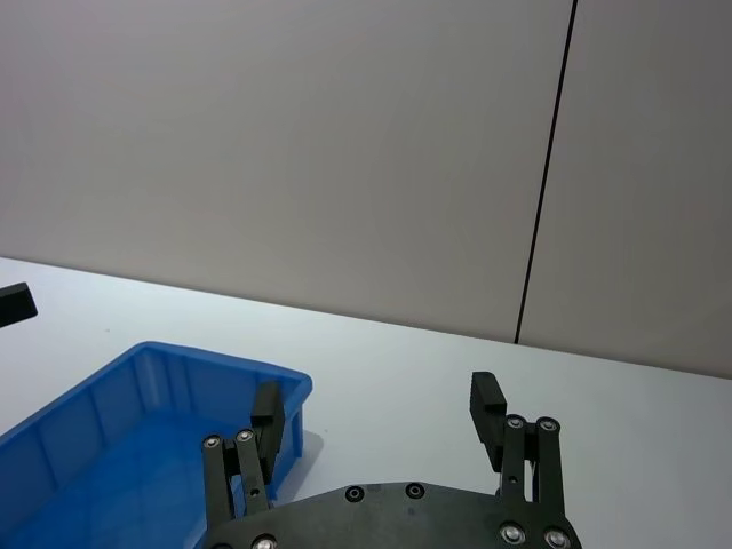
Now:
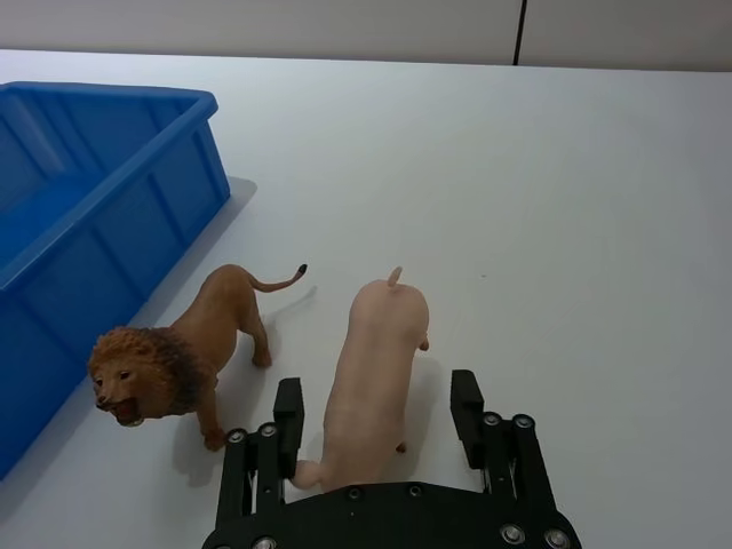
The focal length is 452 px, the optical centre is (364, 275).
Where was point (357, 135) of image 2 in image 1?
[400, 398]
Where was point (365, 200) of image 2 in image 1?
[414, 465]
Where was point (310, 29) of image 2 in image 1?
[357, 295]
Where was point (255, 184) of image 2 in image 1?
[322, 440]
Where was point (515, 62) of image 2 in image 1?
[516, 339]
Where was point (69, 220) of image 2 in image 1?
hidden
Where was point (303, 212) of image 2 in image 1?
[365, 471]
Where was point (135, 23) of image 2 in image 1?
[215, 271]
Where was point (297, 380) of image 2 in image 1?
out of view
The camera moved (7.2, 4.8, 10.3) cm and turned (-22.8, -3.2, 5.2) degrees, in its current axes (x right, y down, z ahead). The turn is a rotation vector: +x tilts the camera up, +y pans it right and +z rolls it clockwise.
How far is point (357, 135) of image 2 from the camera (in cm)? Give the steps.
Match in image 1: (400, 398)
Lens distortion: small
Corrected for the turn = (400, 398) rotated by (22.8, 3.2, -5.2) degrees = (427, 210)
Shift in y = 210 - 135 = 75 px
Pixels from centre = 210 - 275 = -65 px
Depth = (focal length * move down - pixels from centre * move ahead) / shift = (452 * 4.8 - (-65) * 10.3) / 75 = (2169.6 - (-669.5)) / 75 = 2839.1 / 75 = 37.9 cm
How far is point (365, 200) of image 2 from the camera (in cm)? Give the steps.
Match in image 1: (414, 465)
Lens distortion: small
Corrected for the turn = (414, 465) rotated by (22.8, 3.2, -5.2) degrees = (443, 270)
Shift in x = 443 - 365 = 78 px
Pixels from centre = 443 - 364 = 79 px
Depth = (focal length * move right - pixels from centre * move ahead) / shift = (452 * 7.2 - 79 * 10.3) / 78 = (3254.4 - 813.7) / 78 = 2440.7 / 78 = 31.3 cm
